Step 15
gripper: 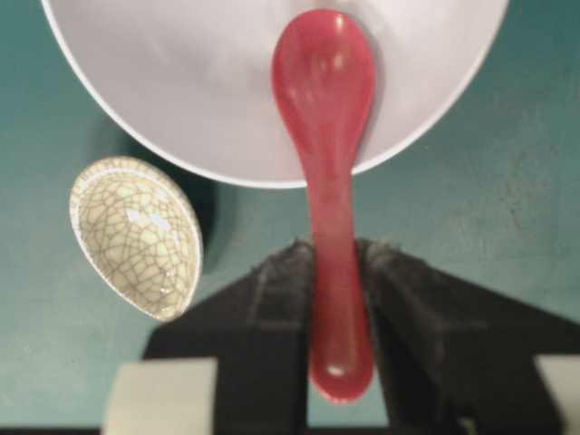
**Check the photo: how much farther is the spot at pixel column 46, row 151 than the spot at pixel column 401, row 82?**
about 8.7 cm

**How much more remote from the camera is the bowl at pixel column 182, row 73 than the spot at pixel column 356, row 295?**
about 8.2 cm

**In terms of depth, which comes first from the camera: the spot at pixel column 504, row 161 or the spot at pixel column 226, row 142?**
the spot at pixel column 226, row 142

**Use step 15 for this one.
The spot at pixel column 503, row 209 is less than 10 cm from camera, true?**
nope

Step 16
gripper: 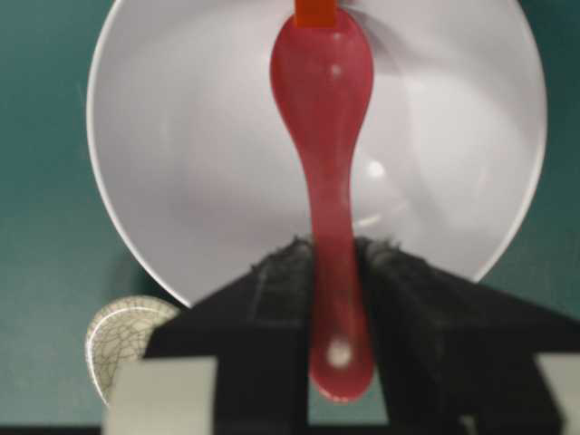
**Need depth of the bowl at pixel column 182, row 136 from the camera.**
about 24.2 cm

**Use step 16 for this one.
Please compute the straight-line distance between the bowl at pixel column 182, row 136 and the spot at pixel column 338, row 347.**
about 13.1 cm

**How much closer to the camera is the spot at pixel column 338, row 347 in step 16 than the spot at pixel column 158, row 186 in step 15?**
13.3 cm

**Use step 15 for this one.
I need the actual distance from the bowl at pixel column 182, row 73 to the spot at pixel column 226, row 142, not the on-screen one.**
about 3.4 cm

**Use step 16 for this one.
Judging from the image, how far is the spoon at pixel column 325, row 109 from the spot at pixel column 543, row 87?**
about 7.6 cm

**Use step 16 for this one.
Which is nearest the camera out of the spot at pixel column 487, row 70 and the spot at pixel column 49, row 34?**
the spot at pixel column 487, row 70

